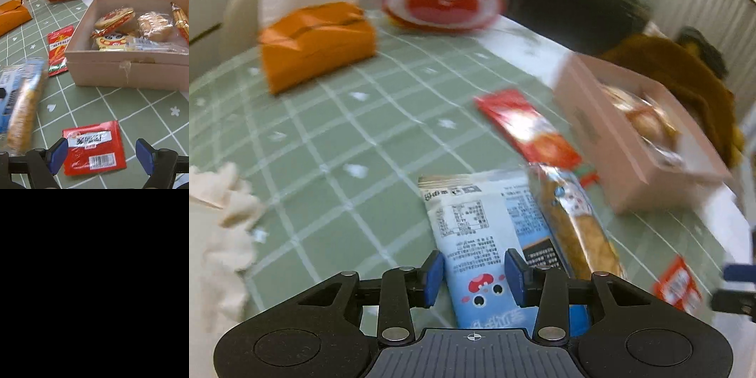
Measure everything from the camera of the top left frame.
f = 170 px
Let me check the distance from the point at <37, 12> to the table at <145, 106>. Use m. Approximately 0.468 metres.
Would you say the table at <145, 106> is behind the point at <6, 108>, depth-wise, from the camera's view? No.
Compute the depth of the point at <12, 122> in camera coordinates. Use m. Approximately 0.219 metres.
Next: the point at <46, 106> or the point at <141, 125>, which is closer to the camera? The point at <141, 125>.
